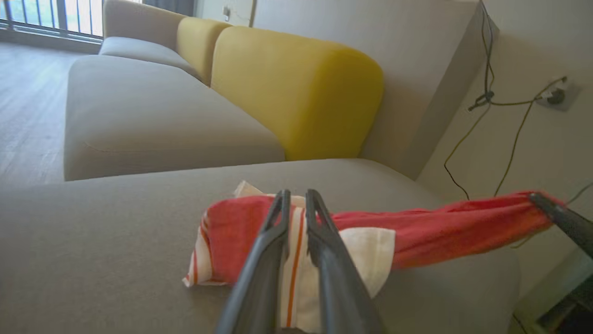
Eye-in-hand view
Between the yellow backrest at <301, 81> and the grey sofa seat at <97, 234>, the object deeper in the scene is the yellow backrest.
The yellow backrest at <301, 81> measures 39 centimeters across.
